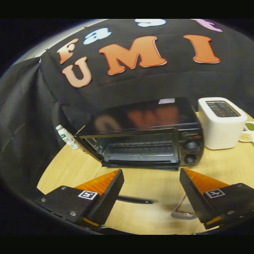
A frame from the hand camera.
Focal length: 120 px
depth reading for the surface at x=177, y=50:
46 centimeters
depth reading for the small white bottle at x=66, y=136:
64 centimeters
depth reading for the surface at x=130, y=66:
63 centimeters
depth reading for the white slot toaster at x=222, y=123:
23 centimeters
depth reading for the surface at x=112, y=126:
32 centimeters
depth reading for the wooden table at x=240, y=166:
20 centimeters
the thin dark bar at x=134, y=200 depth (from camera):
27 centimeters
